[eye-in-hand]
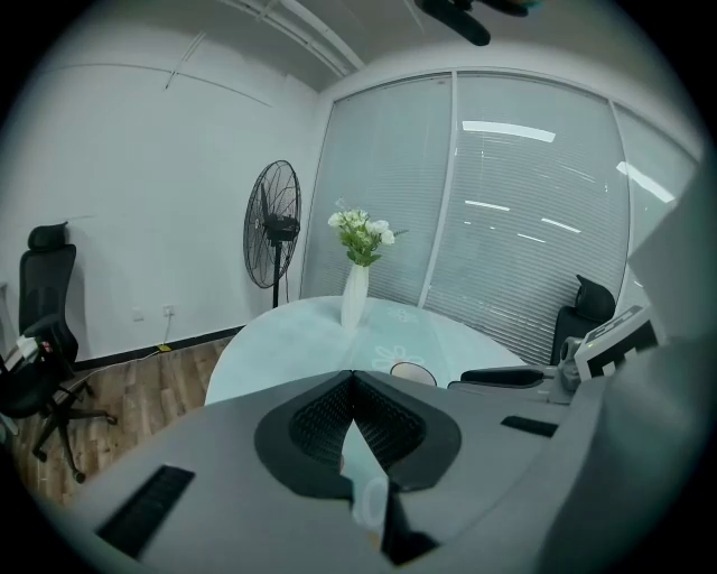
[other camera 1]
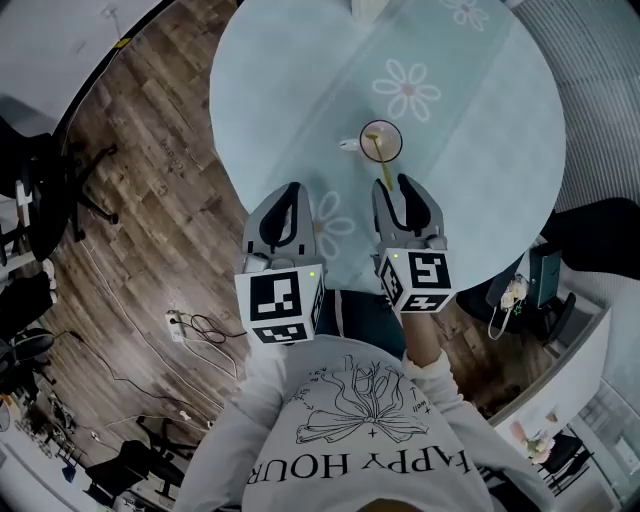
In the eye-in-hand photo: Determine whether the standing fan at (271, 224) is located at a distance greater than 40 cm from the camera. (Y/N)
Y
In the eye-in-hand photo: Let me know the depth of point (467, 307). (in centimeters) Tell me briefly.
81.4 cm from the camera.
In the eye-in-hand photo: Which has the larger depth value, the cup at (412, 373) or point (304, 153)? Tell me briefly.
Probably point (304, 153).
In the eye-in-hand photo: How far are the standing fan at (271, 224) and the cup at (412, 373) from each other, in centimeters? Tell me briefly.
The distance is about 103.6 cm.
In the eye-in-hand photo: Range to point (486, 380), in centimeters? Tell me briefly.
That's 15.4 cm.
